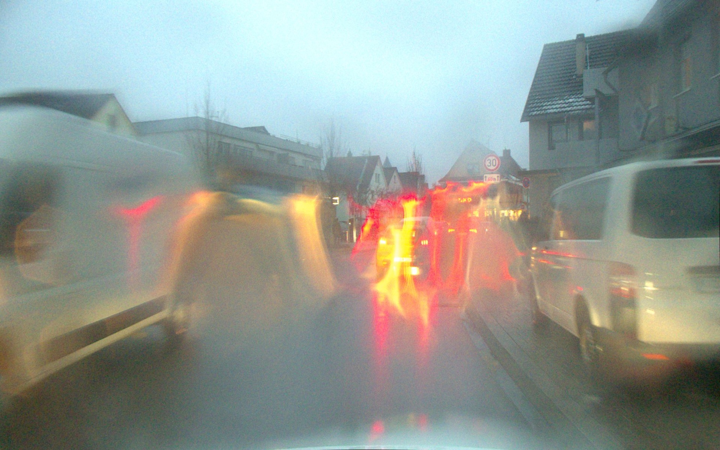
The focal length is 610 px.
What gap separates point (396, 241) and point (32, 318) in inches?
526

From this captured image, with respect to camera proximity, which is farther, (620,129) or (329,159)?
(329,159)

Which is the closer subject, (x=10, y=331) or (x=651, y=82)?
(x=10, y=331)

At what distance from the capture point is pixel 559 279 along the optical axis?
6.88 metres

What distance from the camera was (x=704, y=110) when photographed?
15.3 m

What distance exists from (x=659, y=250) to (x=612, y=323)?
73cm

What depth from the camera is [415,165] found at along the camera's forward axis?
47.3 meters

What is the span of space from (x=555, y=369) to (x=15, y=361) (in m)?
5.00

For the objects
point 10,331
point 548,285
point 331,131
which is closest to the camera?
point 10,331

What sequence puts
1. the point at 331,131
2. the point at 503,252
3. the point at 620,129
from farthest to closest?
the point at 331,131 > the point at 503,252 > the point at 620,129

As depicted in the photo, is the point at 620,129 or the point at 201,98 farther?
the point at 201,98

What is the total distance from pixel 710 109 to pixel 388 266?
919 cm

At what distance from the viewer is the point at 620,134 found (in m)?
18.4

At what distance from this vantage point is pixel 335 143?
3426 centimetres

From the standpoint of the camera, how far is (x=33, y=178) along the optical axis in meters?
4.85

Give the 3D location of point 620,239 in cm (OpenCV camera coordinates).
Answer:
(214, 15, 510)

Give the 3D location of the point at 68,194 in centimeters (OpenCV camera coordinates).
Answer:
(-280, -24, 571)

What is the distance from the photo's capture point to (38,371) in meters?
4.74

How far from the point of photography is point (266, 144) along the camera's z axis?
205 feet

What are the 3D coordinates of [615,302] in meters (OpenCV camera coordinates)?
(2.10, 0.65, 5.10)

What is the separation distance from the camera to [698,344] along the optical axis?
4.81 meters

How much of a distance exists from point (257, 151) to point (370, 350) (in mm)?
55626

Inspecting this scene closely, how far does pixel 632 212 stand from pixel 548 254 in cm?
300
